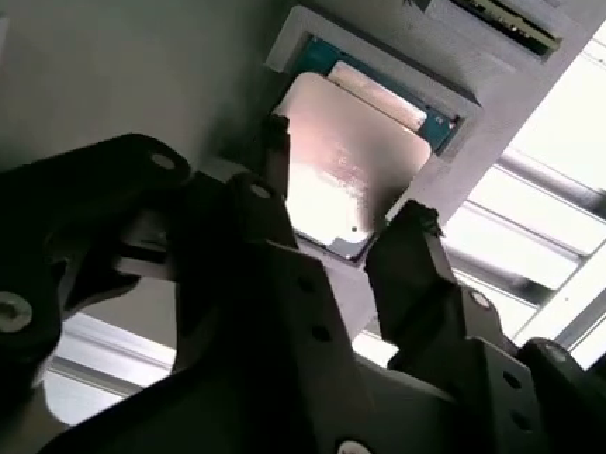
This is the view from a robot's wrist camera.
1. Out of the spot at (355, 10) and the spot at (594, 298), which one is the farther away?
A) the spot at (355, 10)
B) the spot at (594, 298)
B
2. Work out how far the spot at (156, 430) is from the camera's viewpoint.
A) 24.8 centimeters
B) 6.3 centimeters
C) 3.2 centimeters
D) 12.5 centimeters
B
3. I'd like to know which is nearer the camera: the spot at (370, 374) or the spot at (259, 198).
A) the spot at (259, 198)
B) the spot at (370, 374)
B
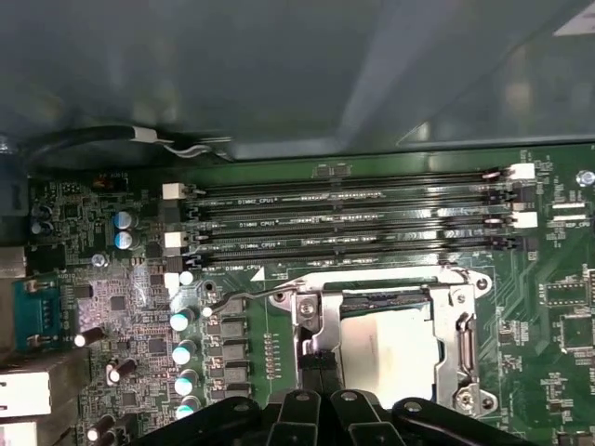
4. Out of the spot at (459, 422) and the spot at (474, 360), which one is the farther away?
A) the spot at (474, 360)
B) the spot at (459, 422)
A
5. Work out how far the spot at (71, 185) is from the camera's viewpoint.
A) 17.0 centimeters
B) 27.5 centimeters
A
6. I'd like to know which is nearer the camera: the spot at (343, 28) or the spot at (158, 329).
A) the spot at (343, 28)
B) the spot at (158, 329)
A
